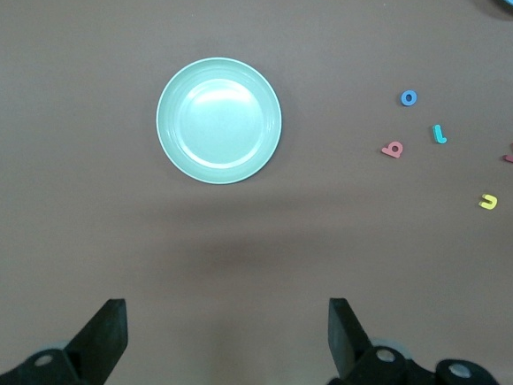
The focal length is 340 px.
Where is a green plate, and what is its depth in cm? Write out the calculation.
Pixel: (218, 112)
Endpoints: (218, 57), (218, 183)
Span in the image = 183 - 57 = 126 px
True span ≈ 19.8 cm
Distance from the camera = focal length * true span / span in the image = 340 * 19.8 / 126 = 53.4 cm
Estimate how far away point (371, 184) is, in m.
0.582
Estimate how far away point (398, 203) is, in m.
0.587
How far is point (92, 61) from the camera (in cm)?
55.1
